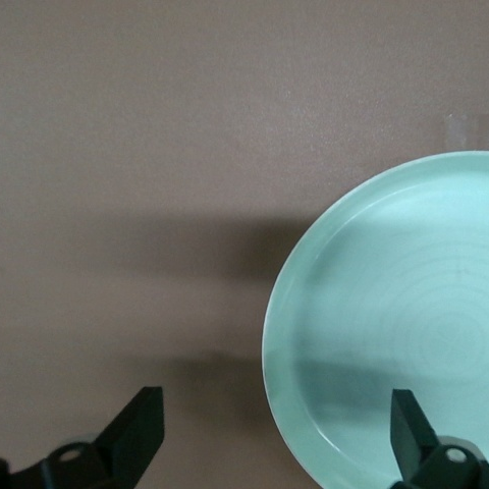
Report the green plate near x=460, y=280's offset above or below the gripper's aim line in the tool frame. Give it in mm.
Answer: It's 45mm up in the gripper's frame.
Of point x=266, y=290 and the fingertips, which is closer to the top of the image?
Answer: Point x=266, y=290 is nearer the top of the image than the fingertips.
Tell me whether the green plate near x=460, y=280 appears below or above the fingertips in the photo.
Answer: The green plate near x=460, y=280 appears above the fingertips in the photo.
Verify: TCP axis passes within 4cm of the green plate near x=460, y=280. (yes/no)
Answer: No.
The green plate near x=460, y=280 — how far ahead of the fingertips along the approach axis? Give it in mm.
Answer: Something like 29mm.
